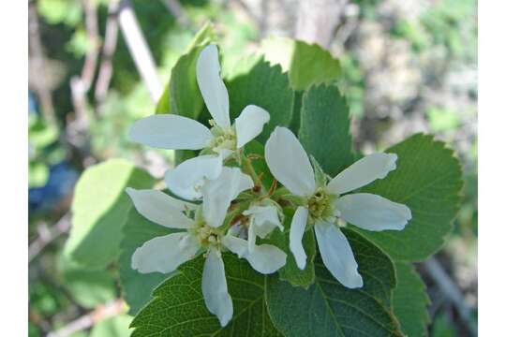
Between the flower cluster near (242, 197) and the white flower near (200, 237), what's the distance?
1.0 cm.
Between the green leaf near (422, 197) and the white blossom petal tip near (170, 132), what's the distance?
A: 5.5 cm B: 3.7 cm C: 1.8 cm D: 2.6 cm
A
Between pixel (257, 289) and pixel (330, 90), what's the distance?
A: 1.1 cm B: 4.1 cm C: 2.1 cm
B
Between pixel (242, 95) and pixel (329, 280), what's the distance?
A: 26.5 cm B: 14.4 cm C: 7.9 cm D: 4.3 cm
D
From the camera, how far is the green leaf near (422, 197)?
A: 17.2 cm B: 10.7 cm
A
